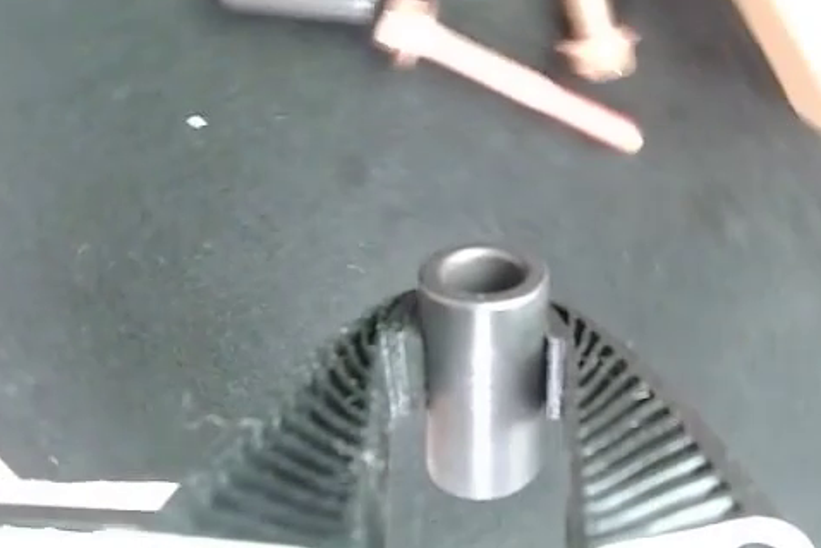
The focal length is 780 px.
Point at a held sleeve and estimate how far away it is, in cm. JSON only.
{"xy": [481, 389], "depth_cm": 11.6}
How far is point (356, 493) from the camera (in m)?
0.090
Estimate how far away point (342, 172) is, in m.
0.227
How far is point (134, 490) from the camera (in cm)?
25.8
